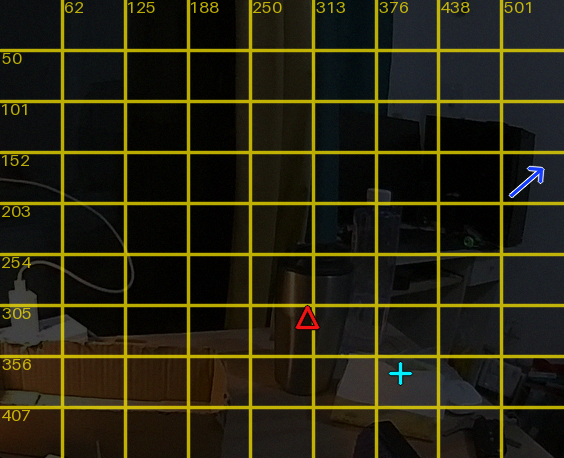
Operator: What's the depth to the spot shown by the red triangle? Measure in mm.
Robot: 533mm.
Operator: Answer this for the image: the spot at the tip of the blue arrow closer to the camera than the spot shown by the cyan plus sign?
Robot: No.
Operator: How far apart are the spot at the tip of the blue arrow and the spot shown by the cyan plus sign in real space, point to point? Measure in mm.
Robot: 1757mm.
